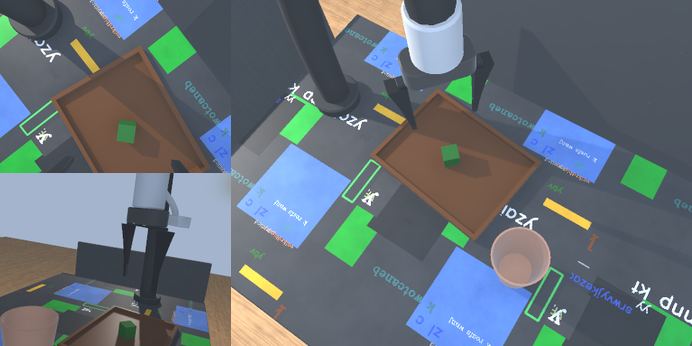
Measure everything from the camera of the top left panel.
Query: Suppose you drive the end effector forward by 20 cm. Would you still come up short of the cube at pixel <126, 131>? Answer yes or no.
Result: no
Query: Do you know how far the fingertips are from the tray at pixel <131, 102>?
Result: It's 13.1 cm.
